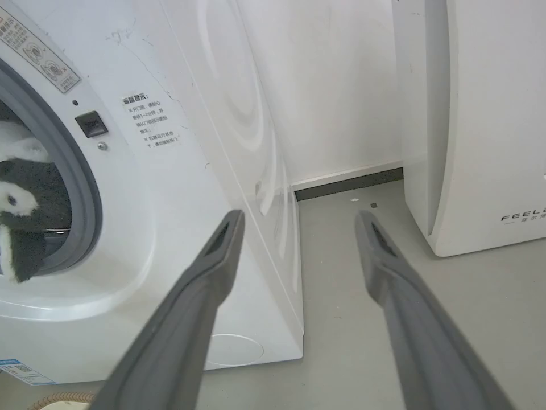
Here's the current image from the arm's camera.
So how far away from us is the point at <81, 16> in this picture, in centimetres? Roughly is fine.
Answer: 21 centimetres.
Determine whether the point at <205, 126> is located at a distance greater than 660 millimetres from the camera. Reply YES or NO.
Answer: NO.
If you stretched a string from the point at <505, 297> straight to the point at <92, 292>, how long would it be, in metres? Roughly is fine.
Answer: 0.69 metres.
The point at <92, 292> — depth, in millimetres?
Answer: 433 millimetres.
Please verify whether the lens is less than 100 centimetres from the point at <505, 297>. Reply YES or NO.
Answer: YES.
